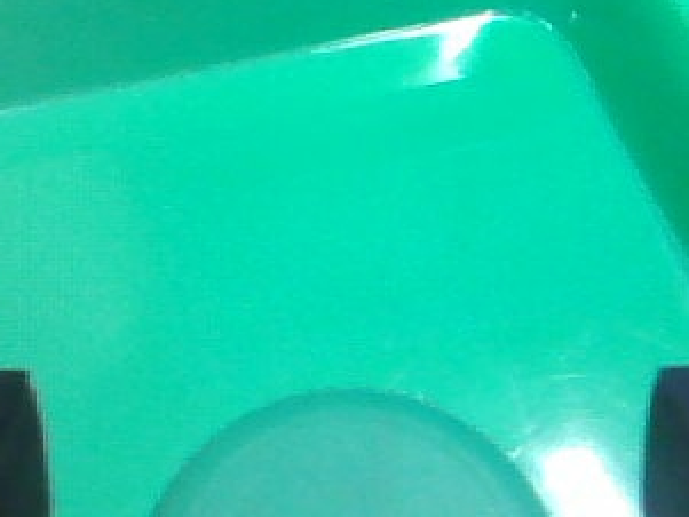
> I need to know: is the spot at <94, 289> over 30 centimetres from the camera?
no
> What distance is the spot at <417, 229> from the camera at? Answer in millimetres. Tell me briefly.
Along the camera's viewing axis, the spot at <417, 229> is 211 millimetres out.
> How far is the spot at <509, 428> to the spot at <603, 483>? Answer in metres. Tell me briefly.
A string stretched from the spot at <509, 428> to the spot at <603, 483> would measure 0.017 metres.
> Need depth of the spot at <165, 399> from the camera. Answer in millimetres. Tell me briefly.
Seen from the camera, the spot at <165, 399> lies at a depth of 193 millimetres.
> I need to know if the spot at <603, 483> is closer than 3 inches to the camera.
no
